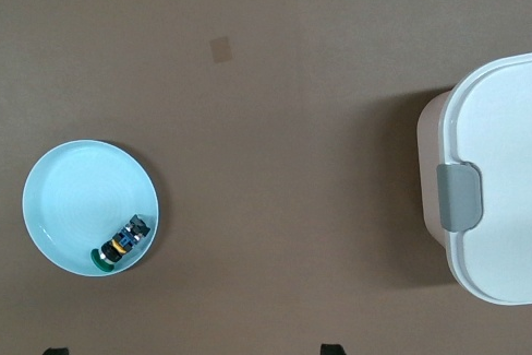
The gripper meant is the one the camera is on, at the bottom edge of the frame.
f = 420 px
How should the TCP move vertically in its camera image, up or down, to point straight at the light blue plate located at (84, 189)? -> up
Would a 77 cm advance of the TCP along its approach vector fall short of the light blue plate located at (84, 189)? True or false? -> false
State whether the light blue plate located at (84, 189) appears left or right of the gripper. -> left
